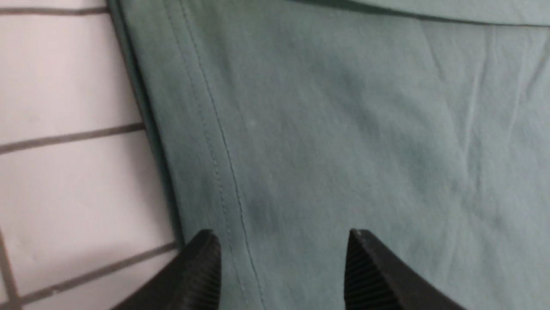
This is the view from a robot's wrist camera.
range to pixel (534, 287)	19.5cm.
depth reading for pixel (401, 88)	17.9cm.
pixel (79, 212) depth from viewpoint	11.7cm.
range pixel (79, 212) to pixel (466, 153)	17.2cm.
